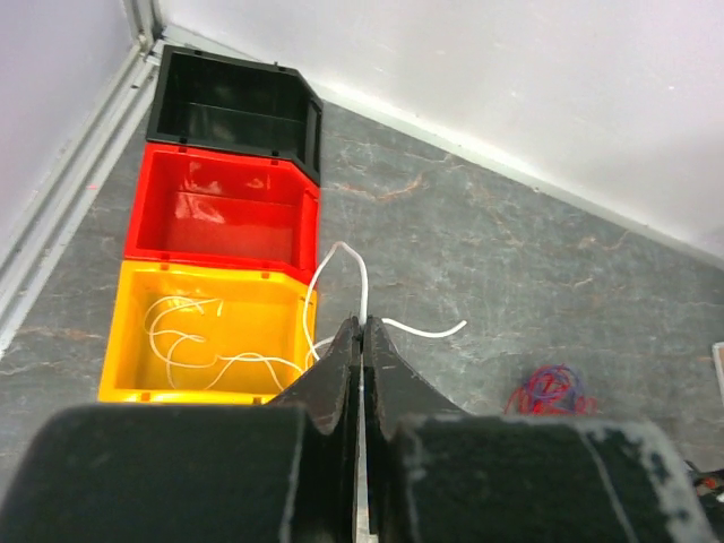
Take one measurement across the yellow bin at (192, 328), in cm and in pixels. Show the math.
True size ≈ 16.8 cm
Opposite edges: (111, 331), (303, 335)
Size in the image = sqrt((303 - 111)^2 + (335 - 331)^2) = 192 px
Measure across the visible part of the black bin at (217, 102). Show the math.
True size ≈ 18.0 cm
Opposite edges: (156, 88), (320, 131)
Size in the image = sqrt((320 - 156)^2 + (131 - 88)^2) = 170 px
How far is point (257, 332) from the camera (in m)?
0.468
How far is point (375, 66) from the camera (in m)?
0.557
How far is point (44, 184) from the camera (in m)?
0.466
